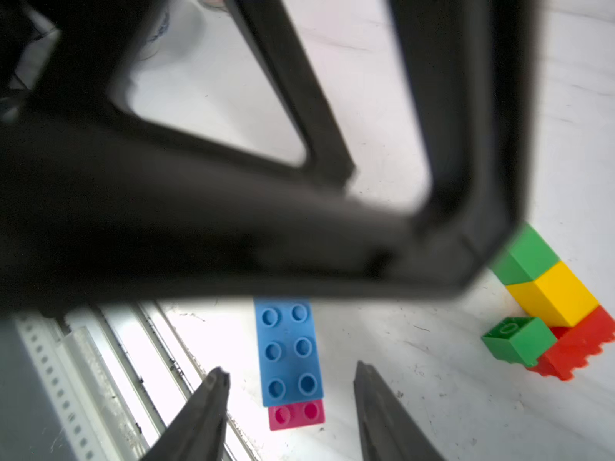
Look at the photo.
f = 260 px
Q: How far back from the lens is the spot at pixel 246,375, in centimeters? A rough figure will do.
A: 22
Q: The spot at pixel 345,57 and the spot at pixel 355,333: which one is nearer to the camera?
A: spot at pixel 355,333
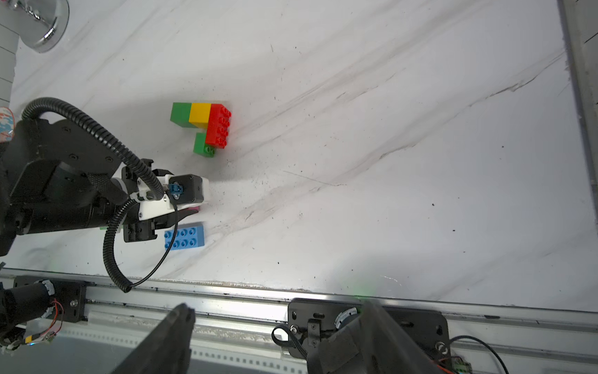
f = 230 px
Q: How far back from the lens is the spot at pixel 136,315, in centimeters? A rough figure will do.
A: 39
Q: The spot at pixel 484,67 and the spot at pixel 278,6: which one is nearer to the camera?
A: spot at pixel 484,67
